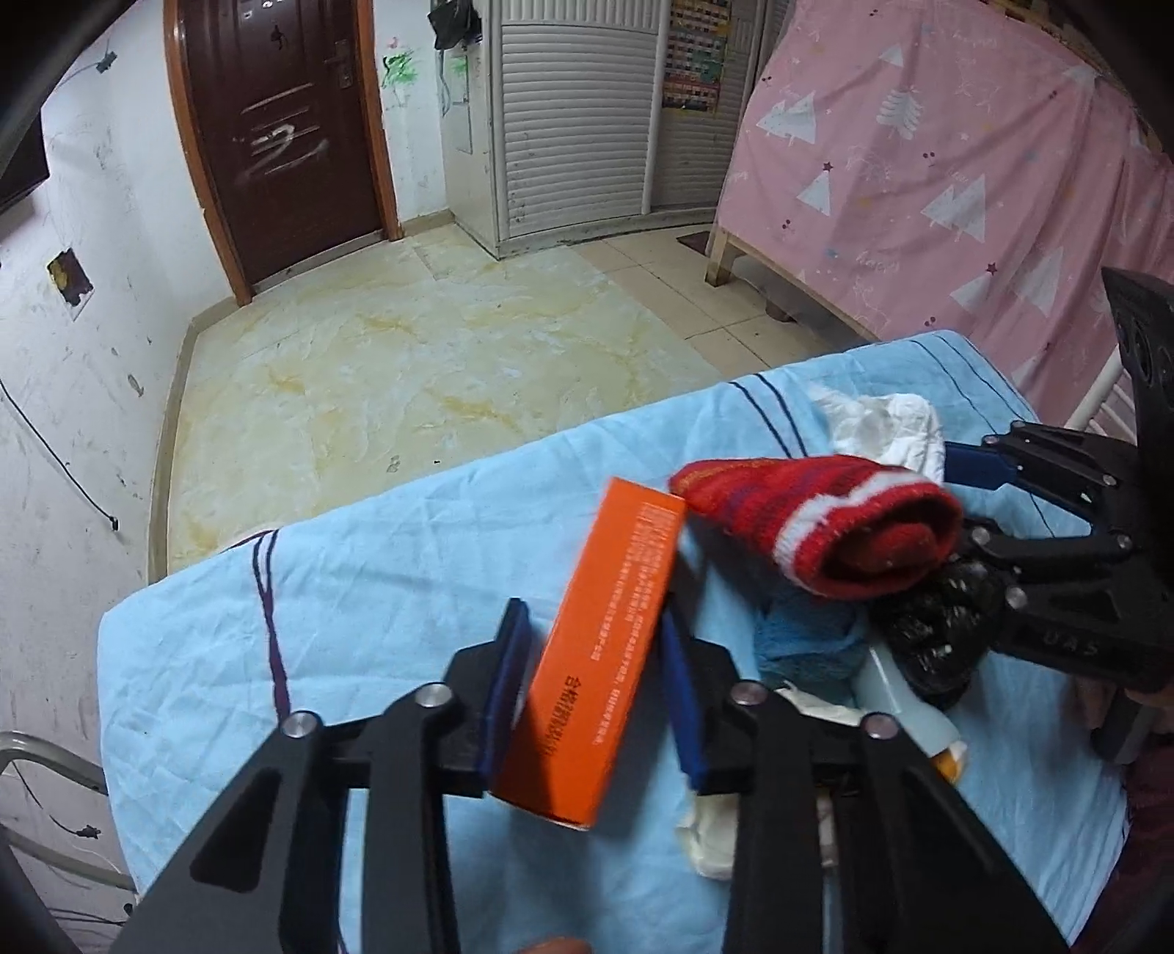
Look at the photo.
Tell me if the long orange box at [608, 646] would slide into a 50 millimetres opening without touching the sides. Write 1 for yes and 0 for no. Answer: 1
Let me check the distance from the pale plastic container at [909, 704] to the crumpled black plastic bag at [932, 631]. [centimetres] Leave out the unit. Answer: 2.2
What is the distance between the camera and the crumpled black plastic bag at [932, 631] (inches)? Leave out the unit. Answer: 3.9
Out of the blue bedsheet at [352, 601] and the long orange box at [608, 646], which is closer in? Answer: long orange box
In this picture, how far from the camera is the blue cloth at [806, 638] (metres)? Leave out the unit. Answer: 0.106
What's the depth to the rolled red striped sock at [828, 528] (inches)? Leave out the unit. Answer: 3.4
